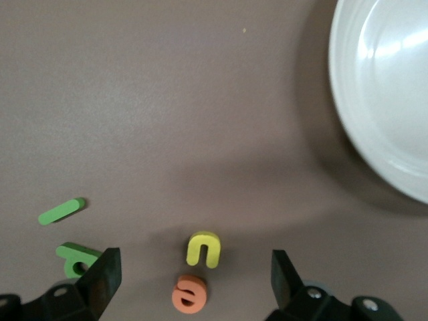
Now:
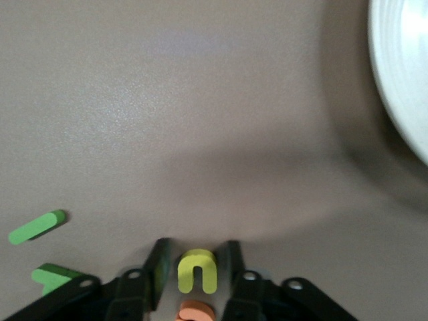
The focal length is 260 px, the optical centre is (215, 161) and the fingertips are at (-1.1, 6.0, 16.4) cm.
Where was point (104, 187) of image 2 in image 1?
[118, 180]
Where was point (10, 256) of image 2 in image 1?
[38, 235]
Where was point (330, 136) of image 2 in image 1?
[307, 150]
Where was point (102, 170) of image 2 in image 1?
[117, 166]
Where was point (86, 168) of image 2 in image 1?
[104, 163]
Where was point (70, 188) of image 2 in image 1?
[90, 179]
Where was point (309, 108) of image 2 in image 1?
[287, 122]
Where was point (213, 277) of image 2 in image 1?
[216, 255]
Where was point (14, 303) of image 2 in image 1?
[40, 274]
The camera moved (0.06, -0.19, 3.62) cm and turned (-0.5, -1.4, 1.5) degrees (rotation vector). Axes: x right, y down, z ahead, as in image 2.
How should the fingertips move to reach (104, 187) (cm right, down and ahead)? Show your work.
Same point in image 1: (118, 180)
Lens distortion: small
Corrected for the turn = (118, 180) rotated by (0.5, 1.4, -1.5) degrees = (126, 180)
Parallax in x = 126 - 104 = 22 px
Pixels from centre = 126 - 215 = -89 px
Depth = (focal length · move right - pixels from centre · move ahead) / parallax = (260 · 0.06 - (-89) · 3.62) / 22 = (15.6 - (-322.18)) / 22 = 337.78 / 22 = 15.4 cm
Right of the camera = (x - centre x) · depth / focal length = (104 - 215) · 15.4 / 260 = -6.6 cm
Down from the camera = (y - centre y) · depth / focal length = (187 - 161) · 15.4 / 260 = 1.5 cm
Offset = (right, down, depth) - fingertips = (-6.6, 1.5, 15.4) - (-1.1, 6.0, 16.4) = (-5.5, -4.5, -1.0) cm
Is that point where the fingertips would close? no
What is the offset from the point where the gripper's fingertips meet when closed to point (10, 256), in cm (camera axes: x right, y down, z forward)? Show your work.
Same point in image 1: (38, 235)
Lens distortion: small
Corrected for the turn = (38, 235) rotated by (0.5, 1.4, -1.5) degrees = (49, 236)
Parallax in x = 49 - 10 = 39 px
Pixels from centre = 49 - 215 = -166 px
Depth = (focal length · move right - pixels from centre · move ahead) / parallax = (260 · 0.06 - (-166) · 3.62) / 39 = (15.6 - (-600.92)) / 39 = 616.52 / 39 = 15.8 cm
Right of the camera = (x - centre x) · depth / focal length = (10 - 215) · 15.8 / 260 = -12.5 cm
Down from the camera = (y - centre y) · depth / focal length = (256 - 161) · 15.8 / 260 = 5.8 cm
Offset = (right, down, depth) - fingertips = (-12.5, 5.8, 15.8) - (-1.1, 6.0, 16.4) = (-11.4, -0.2, -0.6) cm
Is that point where the fingertips would close? no
